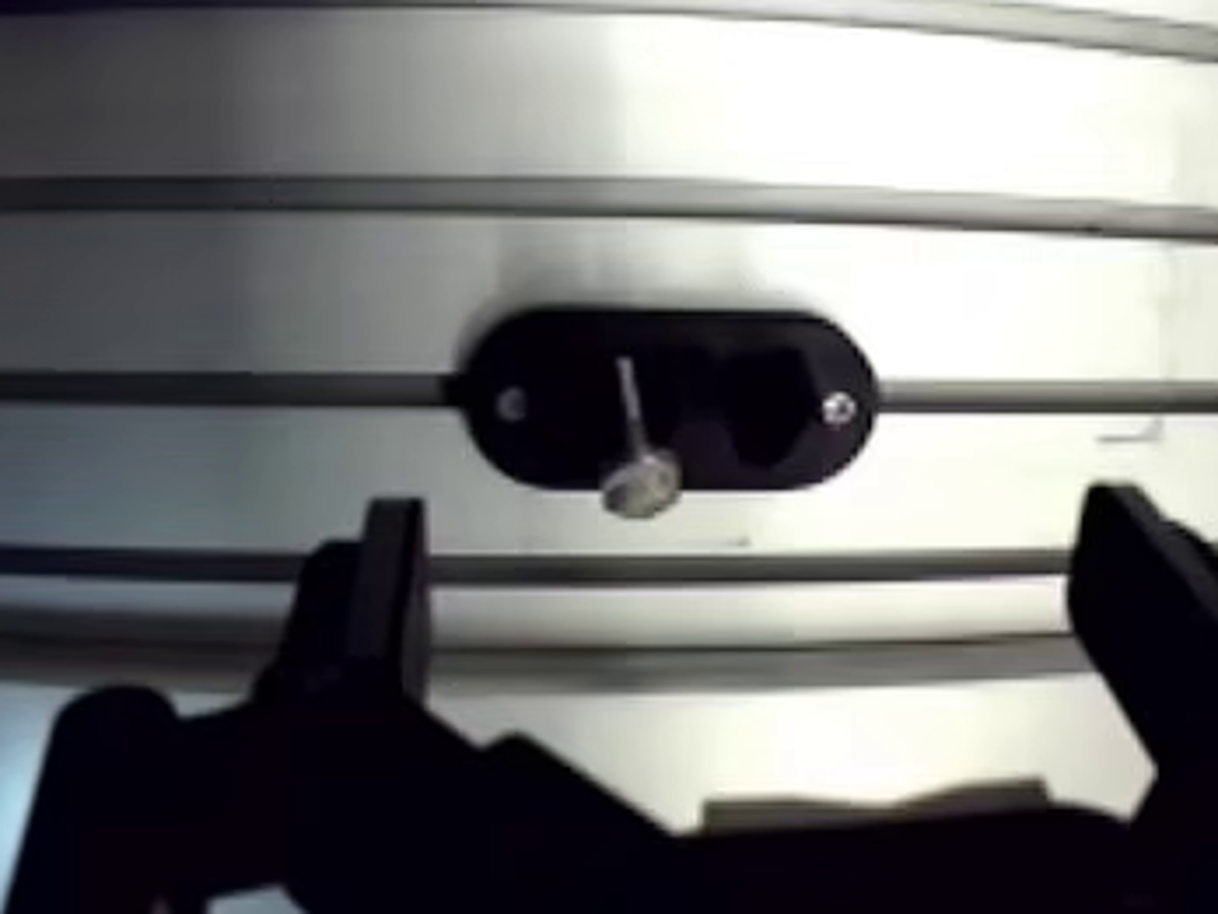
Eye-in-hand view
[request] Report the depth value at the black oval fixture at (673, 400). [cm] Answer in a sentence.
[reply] The distance from the camera to the black oval fixture at (673, 400) is 32 centimeters.
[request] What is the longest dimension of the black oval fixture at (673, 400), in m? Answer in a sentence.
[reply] The true length of the black oval fixture at (673, 400), not its pixel size, is 0.11 meters.
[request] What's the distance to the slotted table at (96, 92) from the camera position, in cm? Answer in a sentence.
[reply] The distance between the lens and the slotted table at (96, 92) is 31 centimeters.
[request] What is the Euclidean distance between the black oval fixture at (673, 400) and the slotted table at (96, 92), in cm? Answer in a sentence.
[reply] The black oval fixture at (673, 400) and the slotted table at (96, 92) sit about 16 centimeters from each other.
